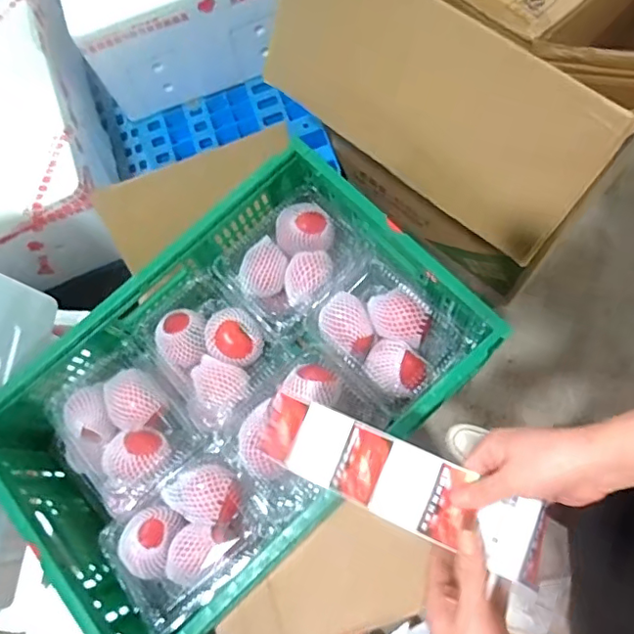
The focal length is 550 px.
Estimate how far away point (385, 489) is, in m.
0.458
